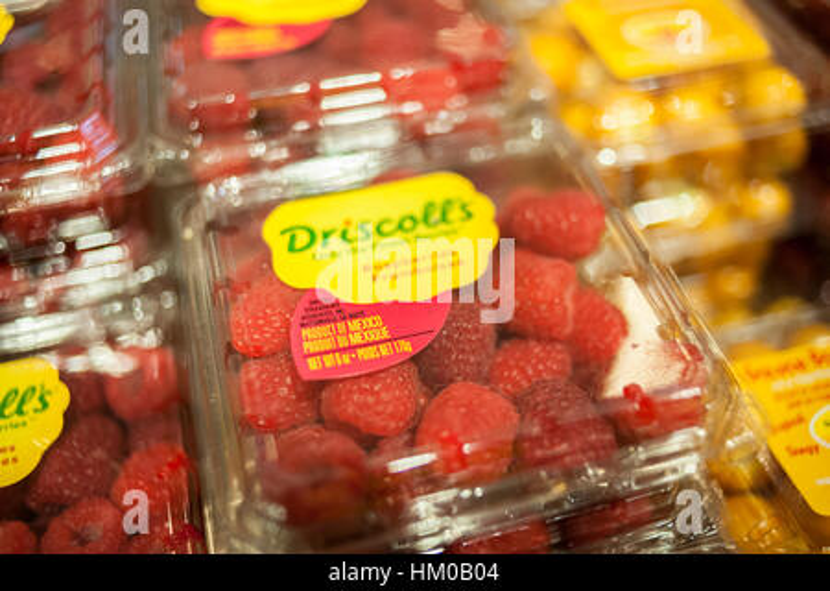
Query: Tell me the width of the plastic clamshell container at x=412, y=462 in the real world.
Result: 0.121 m
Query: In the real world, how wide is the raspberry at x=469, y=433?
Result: 0.022 m
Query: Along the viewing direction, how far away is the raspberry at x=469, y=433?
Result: 0.254 m
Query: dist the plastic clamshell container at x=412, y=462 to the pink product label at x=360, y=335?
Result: 0.036 m
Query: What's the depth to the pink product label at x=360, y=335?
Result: 0.272 m
